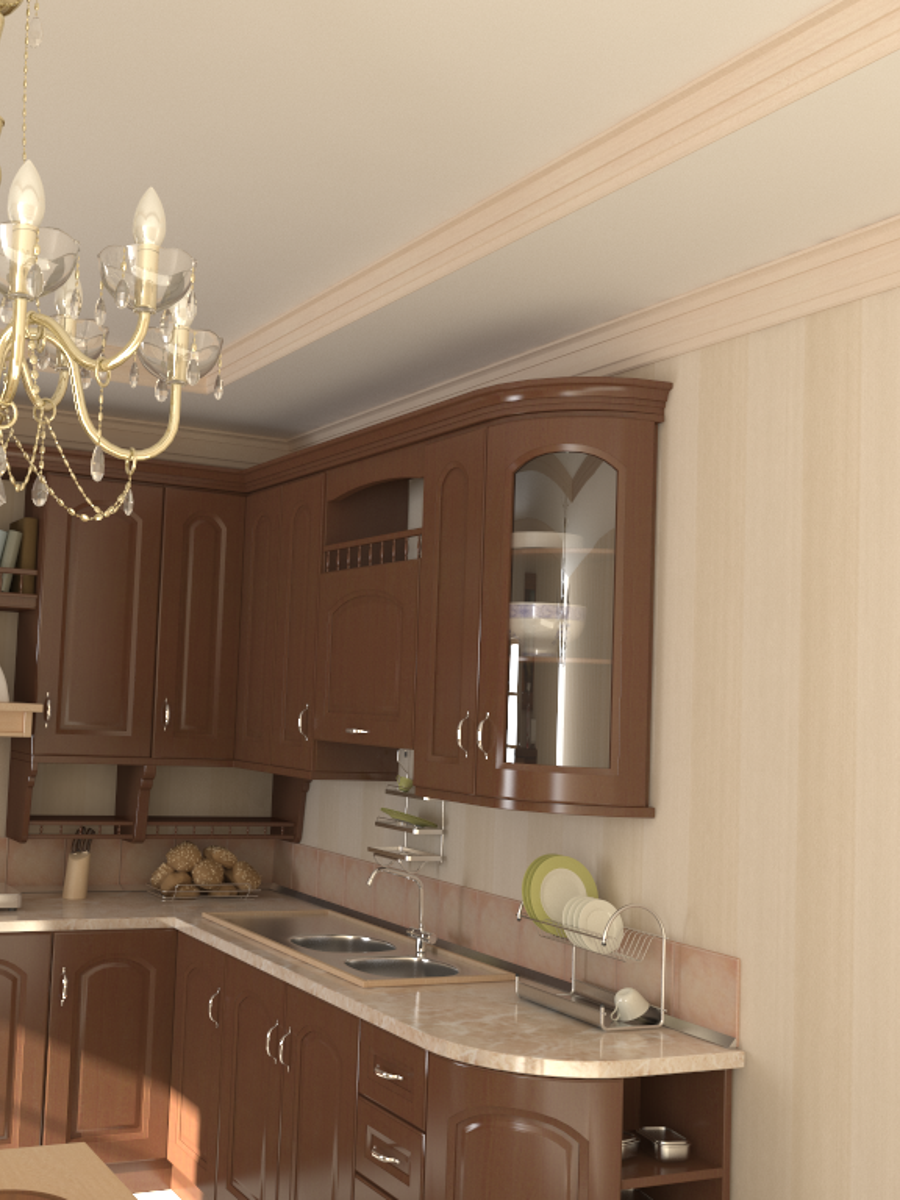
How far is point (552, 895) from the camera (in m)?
3.29
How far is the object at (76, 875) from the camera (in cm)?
468.0
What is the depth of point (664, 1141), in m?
2.95
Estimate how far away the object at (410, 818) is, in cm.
408.7
